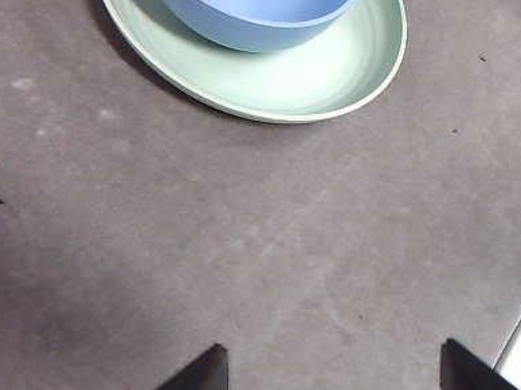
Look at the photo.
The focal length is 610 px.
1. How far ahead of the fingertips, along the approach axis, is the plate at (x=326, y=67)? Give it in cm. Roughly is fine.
31cm.
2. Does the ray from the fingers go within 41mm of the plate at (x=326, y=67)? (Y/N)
Y.
